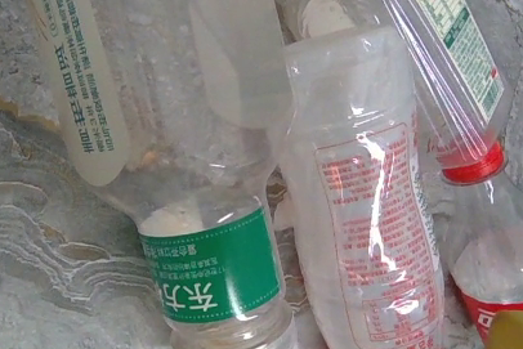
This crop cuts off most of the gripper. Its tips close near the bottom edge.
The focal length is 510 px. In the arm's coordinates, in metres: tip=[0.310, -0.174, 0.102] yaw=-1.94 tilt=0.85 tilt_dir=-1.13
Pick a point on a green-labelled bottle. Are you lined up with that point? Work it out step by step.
Green-labelled bottle: pixel (206, 282)
Spot straight below the gripper: (66, 290)
Gap right in the picture ~ 0.024 m
Gap up in the picture ~ 0.005 m
Picture right, in the arm's axes = (cos(yaw), sin(yaw)) = (cos(-1.94), sin(-1.94)) = (-0.361, -0.933)
Picture up, in the arm's axes = (-sin(yaw), cos(yaw)) = (0.933, -0.361)
Move = gap right * picture right + gap up * picture up = 0.024 * (-0.361, -0.933) + 0.005 * (0.933, -0.361) = (-0.004, -0.024) m
Target = tip + move = (0.310, -0.174) + (-0.004, -0.024) = (0.306, -0.198) m
Length of the move = sqrt((-0.004)**2 + (-0.024)**2) = 0.024 m
Lined up (within 0.02 m)? 0.024 >= 0.02, so no
